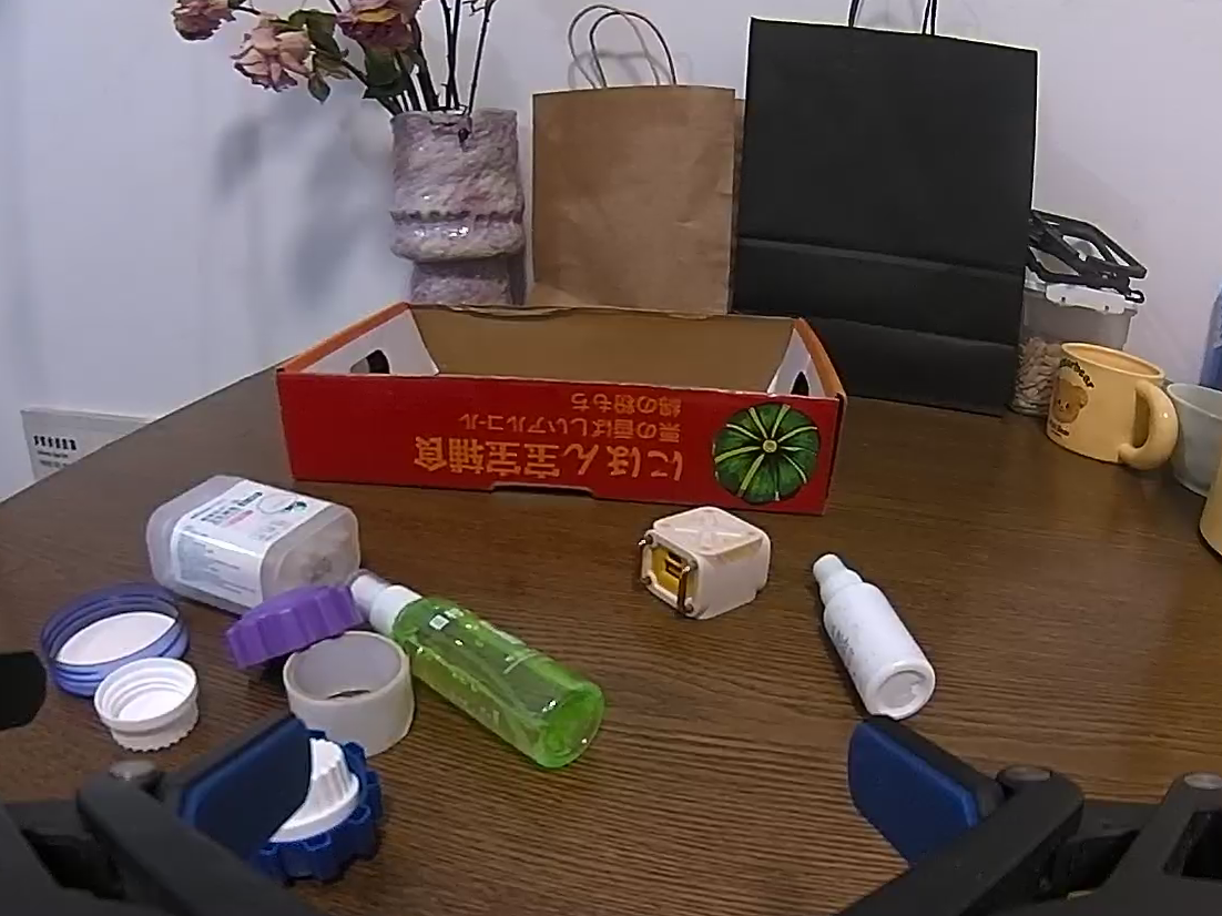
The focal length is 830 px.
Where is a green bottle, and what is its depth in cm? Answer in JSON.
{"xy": [527, 698], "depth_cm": 26.4}
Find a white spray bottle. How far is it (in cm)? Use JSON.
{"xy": [890, 673], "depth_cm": 28.3}
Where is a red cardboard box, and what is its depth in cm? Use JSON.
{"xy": [564, 398], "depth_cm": 44.6}
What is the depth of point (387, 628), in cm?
31.7
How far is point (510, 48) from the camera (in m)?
0.76
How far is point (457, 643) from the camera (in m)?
0.29
